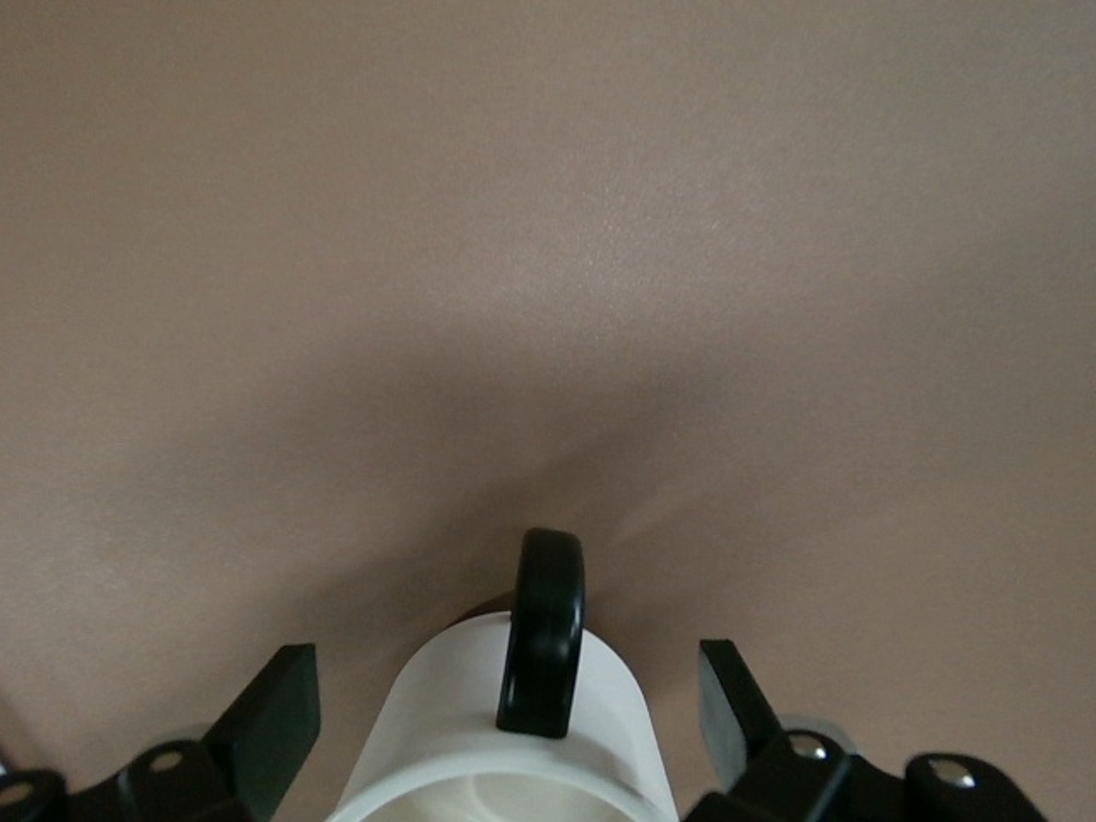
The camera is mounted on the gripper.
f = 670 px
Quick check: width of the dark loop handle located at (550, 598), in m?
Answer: 0.016 m
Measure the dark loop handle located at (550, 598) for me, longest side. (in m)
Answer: 0.048 m
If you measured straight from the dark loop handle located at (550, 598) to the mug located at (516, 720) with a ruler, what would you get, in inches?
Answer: 1.1 in
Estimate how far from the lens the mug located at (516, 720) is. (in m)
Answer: 0.148 m
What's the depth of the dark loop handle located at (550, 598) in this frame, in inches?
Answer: 6.0 in
